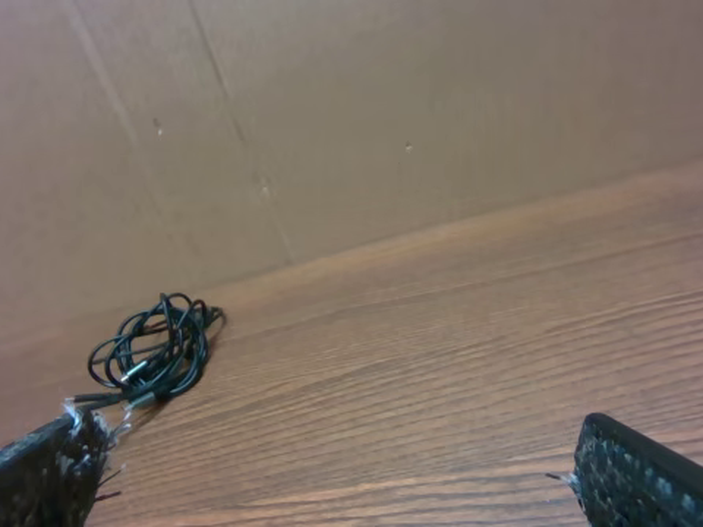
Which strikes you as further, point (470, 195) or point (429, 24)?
point (470, 195)

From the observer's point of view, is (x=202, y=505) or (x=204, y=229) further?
(x=204, y=229)

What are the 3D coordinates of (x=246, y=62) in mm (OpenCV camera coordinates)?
(-122, -235, 550)

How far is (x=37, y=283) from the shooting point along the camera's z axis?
696mm

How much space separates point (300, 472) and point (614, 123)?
518 mm

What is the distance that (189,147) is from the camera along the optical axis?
597 mm

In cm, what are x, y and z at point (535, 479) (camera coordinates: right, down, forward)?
(10.6, 12.5, 27.4)

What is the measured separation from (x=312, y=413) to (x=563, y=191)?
424 mm

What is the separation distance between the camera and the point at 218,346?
519 millimetres

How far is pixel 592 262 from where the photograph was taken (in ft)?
1.466

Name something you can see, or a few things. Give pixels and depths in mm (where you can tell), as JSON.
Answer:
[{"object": "cables", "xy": [154, 356]}, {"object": "brown cardboard wall", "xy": [394, 119], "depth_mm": 571}]

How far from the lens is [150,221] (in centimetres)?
64.4

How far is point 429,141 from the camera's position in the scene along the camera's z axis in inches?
22.83

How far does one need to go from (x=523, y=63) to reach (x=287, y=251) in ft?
1.216

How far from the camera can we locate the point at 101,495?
368 millimetres

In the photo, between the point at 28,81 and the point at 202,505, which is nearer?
the point at 202,505

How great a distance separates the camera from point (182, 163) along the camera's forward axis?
607mm

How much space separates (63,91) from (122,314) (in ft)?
0.997
